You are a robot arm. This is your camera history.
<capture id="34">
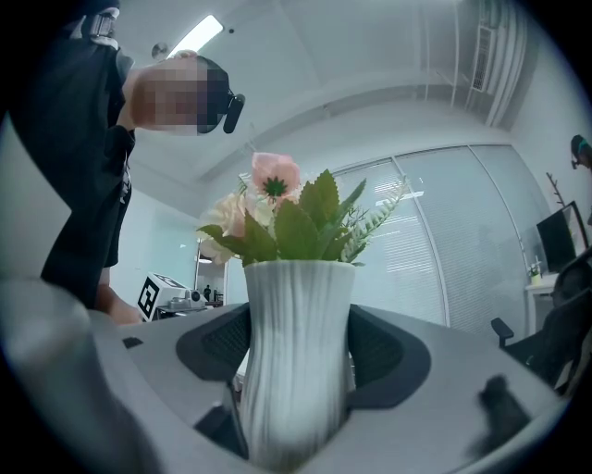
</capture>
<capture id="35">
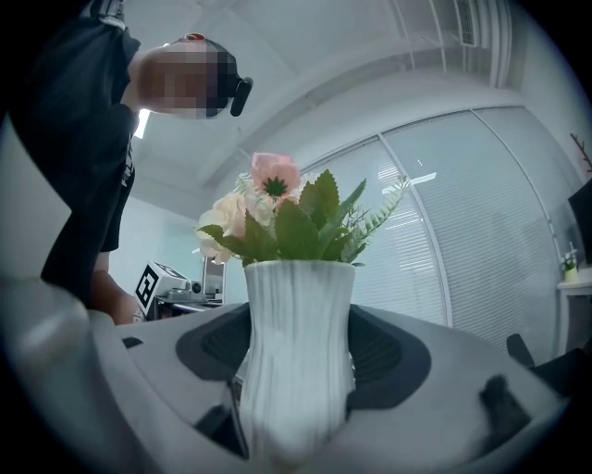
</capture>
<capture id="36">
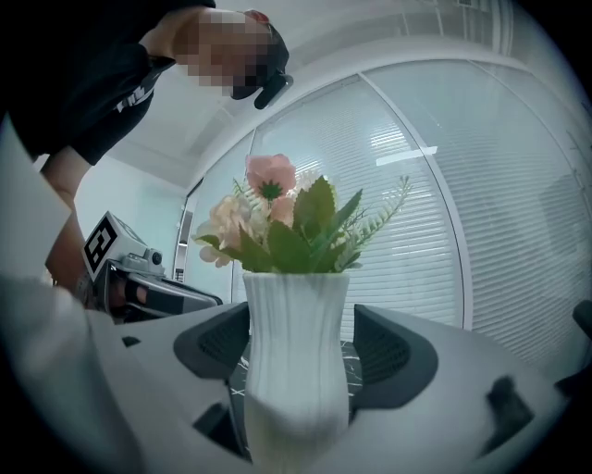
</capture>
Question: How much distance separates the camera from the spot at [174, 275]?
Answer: 1.83 m

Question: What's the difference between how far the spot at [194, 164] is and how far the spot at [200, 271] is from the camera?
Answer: 1.34 m

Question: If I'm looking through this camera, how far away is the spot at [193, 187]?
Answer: 1.99 m

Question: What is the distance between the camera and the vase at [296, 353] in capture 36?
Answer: 0.06 m

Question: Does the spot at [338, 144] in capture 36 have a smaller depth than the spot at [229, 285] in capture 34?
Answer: yes

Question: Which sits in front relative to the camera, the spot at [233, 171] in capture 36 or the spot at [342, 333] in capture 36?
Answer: the spot at [342, 333] in capture 36

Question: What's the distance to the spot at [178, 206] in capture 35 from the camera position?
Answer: 2.31 m

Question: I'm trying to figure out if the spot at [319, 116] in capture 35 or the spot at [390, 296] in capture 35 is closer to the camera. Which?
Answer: the spot at [390, 296] in capture 35

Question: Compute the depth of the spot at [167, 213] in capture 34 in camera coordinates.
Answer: 1.93 m

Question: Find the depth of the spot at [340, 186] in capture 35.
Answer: 1.12 m

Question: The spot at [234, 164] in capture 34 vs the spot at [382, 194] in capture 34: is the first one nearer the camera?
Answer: no

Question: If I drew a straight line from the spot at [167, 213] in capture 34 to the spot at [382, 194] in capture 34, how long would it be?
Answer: 3.17 m

